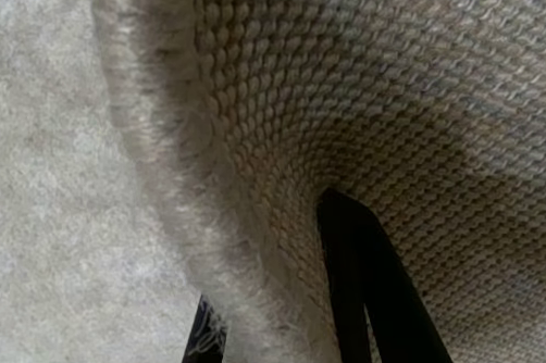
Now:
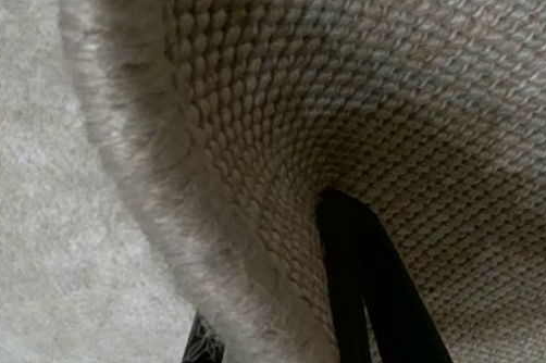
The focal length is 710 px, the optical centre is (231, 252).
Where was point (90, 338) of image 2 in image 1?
[102, 356]
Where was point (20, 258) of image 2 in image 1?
[31, 279]
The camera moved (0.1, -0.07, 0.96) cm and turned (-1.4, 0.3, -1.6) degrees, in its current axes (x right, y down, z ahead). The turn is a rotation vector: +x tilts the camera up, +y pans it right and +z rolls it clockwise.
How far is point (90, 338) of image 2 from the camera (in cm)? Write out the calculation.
In image 1: (102, 356)
Lens distortion: small
Corrected for the turn = (102, 356) rotated by (1.4, -0.3, 1.6) degrees = (96, 335)
Shift in x = 96 - 90 = 6 px, too small to triangulate
Estimated depth: about 44.6 cm
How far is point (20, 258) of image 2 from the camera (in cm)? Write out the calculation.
In image 1: (31, 279)
Lens distortion: small
Corrected for the turn = (31, 279) rotated by (1.4, -0.3, 1.6) degrees = (27, 256)
Shift in x = 27 - 20 = 7 px, too small to triangulate
Estimated depth: about 39.6 cm
